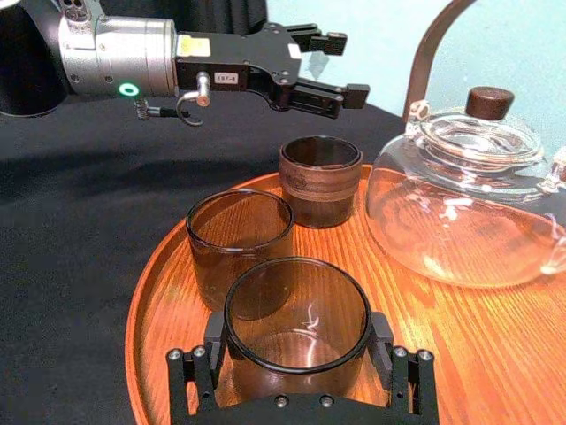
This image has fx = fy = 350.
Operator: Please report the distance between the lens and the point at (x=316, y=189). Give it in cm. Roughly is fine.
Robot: 29
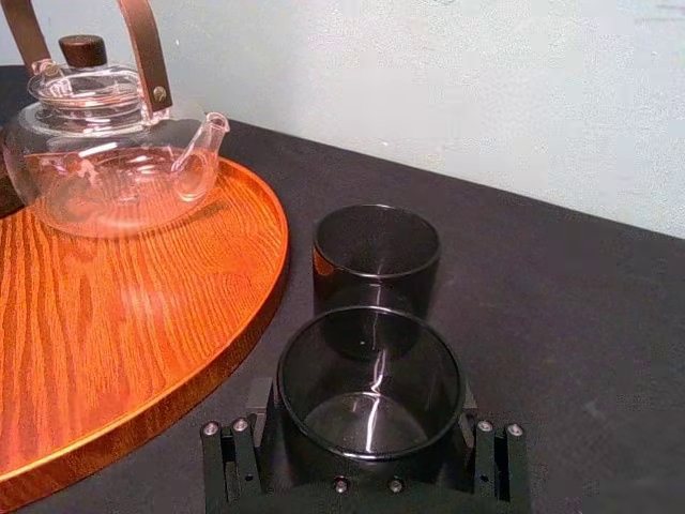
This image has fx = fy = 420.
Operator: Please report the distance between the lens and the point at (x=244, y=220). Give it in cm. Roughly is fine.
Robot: 33
